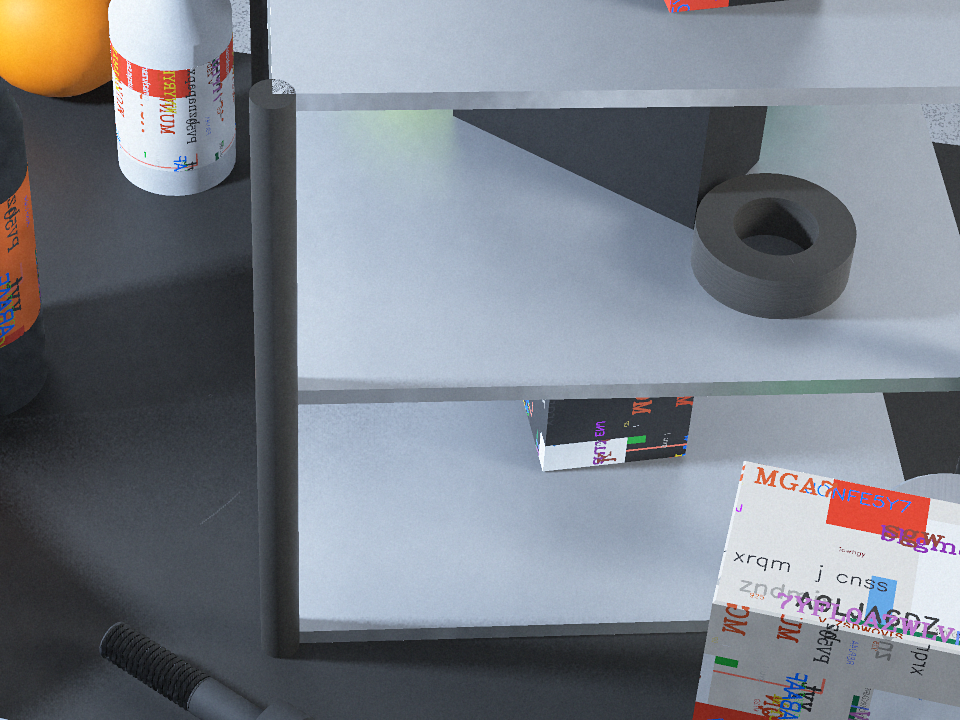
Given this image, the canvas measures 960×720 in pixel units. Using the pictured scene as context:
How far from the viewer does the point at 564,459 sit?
1.081 m

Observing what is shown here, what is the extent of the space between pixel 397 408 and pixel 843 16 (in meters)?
0.315

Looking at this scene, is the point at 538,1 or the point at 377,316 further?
the point at 377,316

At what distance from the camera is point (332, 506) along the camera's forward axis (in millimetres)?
1066

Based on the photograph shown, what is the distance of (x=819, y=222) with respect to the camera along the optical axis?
0.970 m

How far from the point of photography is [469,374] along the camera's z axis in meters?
0.933

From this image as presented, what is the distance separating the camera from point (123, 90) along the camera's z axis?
1.173 meters

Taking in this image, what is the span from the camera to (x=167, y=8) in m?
1.140

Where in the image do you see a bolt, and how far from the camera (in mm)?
(184,680), 981 mm

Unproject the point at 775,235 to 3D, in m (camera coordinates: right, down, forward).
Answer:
(0.112, -0.047, 0.992)

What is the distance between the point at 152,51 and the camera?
1.146m

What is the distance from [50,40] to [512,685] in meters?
0.393

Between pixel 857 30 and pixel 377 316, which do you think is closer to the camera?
pixel 857 30

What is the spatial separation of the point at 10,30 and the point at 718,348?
1.387 ft

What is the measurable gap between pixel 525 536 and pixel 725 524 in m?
0.083

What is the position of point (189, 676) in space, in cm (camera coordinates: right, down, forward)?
(-10.9, 11.9, 98.2)

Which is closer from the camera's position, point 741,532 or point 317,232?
point 741,532

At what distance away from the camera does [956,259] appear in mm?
987
